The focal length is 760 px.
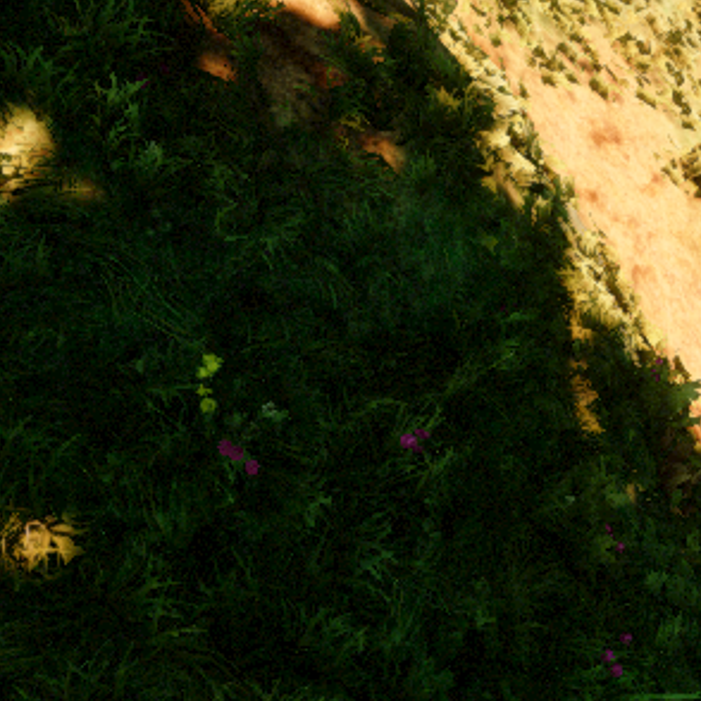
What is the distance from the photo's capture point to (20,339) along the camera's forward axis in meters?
2.33

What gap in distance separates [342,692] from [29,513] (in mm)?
1044

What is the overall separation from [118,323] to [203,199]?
0.59 m

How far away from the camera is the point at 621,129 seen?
789cm

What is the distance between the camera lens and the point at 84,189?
8.51 feet

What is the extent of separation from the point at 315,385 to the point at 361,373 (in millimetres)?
227

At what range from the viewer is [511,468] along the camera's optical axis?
10.3 feet

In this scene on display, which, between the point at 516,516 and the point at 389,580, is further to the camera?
the point at 516,516

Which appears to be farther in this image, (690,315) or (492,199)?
(690,315)

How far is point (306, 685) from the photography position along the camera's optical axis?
7.20 ft

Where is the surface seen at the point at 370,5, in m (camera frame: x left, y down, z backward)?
(-0.10, -1.69, -3.83)

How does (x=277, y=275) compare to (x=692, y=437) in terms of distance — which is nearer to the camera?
(x=277, y=275)

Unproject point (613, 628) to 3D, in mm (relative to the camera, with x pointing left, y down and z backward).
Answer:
(-1100, 1166, -3145)

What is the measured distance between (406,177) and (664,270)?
458cm

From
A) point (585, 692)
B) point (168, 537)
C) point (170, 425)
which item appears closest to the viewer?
point (168, 537)

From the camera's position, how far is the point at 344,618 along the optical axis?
7.66 ft

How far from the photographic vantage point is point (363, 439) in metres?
2.72

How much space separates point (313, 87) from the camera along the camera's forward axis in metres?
3.25

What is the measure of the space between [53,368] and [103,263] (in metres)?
0.39

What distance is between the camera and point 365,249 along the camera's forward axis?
307cm

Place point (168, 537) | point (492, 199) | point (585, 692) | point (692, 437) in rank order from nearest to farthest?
point (168, 537) < point (585, 692) < point (492, 199) < point (692, 437)

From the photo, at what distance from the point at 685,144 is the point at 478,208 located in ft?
19.0

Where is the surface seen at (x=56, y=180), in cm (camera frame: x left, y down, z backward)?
(99, -57, -258)
